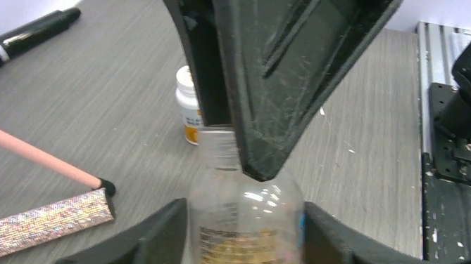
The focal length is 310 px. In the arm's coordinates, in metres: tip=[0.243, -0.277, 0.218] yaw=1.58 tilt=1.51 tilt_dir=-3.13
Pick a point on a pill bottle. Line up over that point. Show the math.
Pill bottle: pixel (184, 91)
Where the gripper would land: (241, 206)
Gap right in the image ~ -0.072 m
Gap up in the image ~ 0.216 m
Image right, in the arm's axes = (cos(yaw), sin(yaw)) = (cos(1.58), sin(1.58)) = (-0.009, 1.000)
Image up, in the arm's axes = (-sin(yaw), cos(yaw)) = (-1.000, -0.009)
Move = gap right * image right + gap up * image up = -0.072 * (-0.009, 1.000) + 0.216 * (-1.000, -0.009) = (-0.215, -0.074) m
Goal = tip + move = (0.243, -0.277) + (-0.215, -0.074) = (0.028, -0.351) m
Length of the move = sqrt((-0.215)**2 + (-0.074)**2) = 0.227 m
Already lined up (within 0.02 m)? 0.227 >= 0.02, so no
